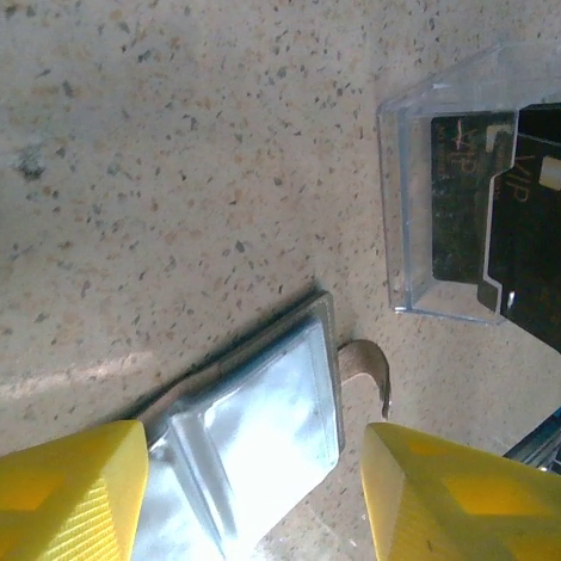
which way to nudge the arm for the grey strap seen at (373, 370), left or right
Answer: The side of the gripper that the grey strap seen at (373, 370) is on is the right.
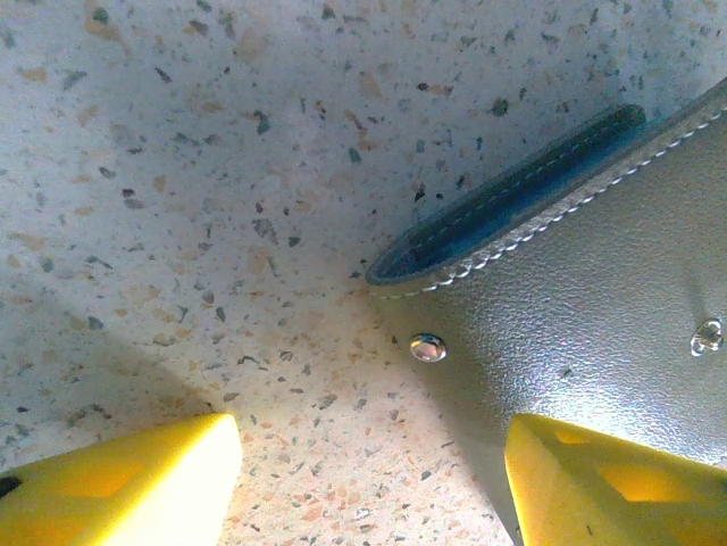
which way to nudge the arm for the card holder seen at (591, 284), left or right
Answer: The side of the gripper that the card holder seen at (591, 284) is on is the right.
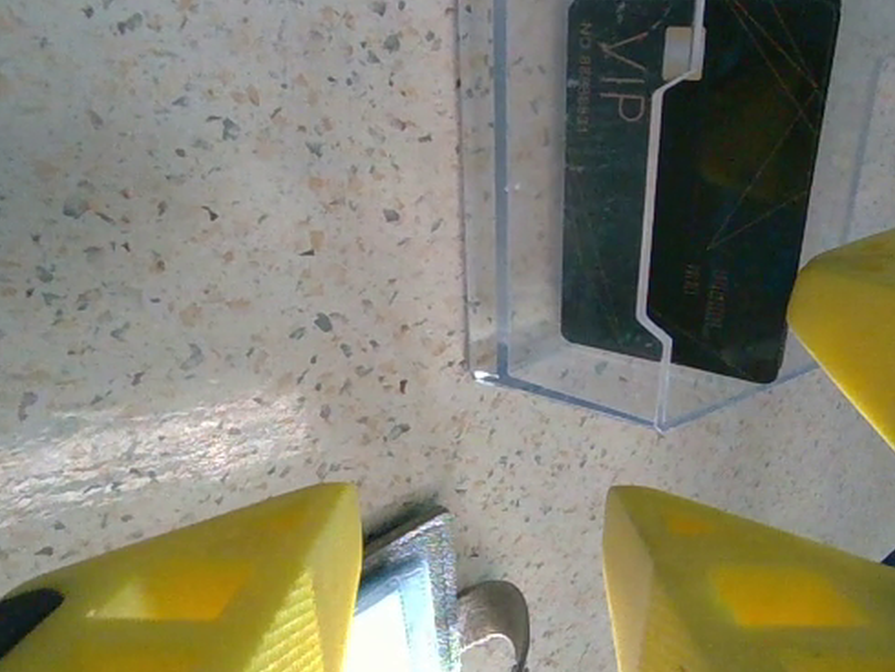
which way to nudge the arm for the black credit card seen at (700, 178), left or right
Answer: The side of the gripper that the black credit card seen at (700, 178) is on is the right.
